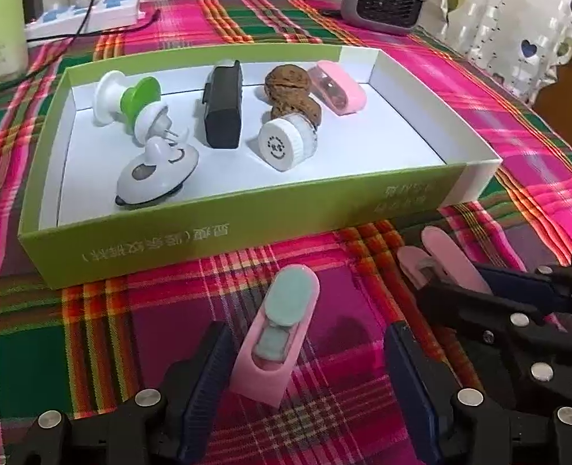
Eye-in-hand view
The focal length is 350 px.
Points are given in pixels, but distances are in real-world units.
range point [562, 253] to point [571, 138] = 91.9 cm
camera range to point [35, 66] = 25.5 cm
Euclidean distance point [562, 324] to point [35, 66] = 47.6 cm
